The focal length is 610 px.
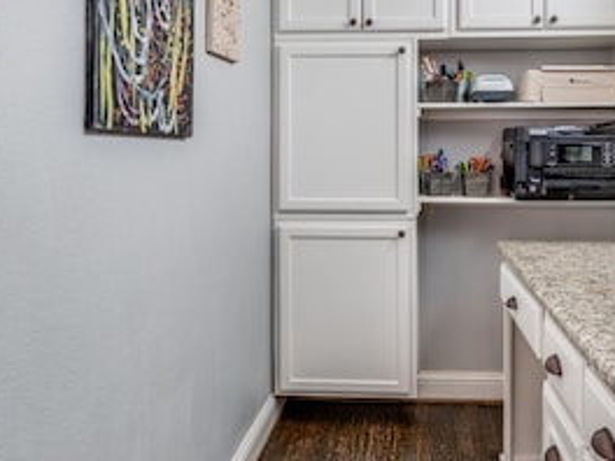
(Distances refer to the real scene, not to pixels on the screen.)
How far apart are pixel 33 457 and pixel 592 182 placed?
1.97 metres

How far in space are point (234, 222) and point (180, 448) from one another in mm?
690

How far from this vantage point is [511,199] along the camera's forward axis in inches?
92.5

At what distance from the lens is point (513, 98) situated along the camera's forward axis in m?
2.48

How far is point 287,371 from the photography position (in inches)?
100

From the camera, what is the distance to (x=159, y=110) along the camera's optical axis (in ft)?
4.48

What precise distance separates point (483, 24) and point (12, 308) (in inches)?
77.2

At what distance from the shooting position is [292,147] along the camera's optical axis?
2427 mm

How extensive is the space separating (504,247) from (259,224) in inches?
36.3

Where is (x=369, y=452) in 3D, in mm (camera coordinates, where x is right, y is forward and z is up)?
(244, 2317, -790)

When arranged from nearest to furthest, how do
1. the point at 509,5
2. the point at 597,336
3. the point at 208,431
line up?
the point at 597,336 → the point at 208,431 → the point at 509,5

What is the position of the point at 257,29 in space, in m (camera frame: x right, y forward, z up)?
(-0.17, 2.21, 0.75)

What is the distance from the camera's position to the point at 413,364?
8.12ft

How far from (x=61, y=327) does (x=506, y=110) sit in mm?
2014

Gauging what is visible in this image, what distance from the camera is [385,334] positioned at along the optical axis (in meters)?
2.47

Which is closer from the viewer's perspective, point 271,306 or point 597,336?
point 597,336

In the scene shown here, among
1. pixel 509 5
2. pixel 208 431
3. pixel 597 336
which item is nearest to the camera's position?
pixel 597 336

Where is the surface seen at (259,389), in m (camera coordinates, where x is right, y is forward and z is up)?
(-0.16, 2.41, -0.58)

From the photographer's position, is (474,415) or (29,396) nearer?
(29,396)

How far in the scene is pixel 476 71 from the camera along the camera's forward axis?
261 centimetres

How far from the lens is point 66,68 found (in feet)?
3.44

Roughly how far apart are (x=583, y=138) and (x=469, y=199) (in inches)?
19.4

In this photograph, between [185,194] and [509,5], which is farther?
[509,5]
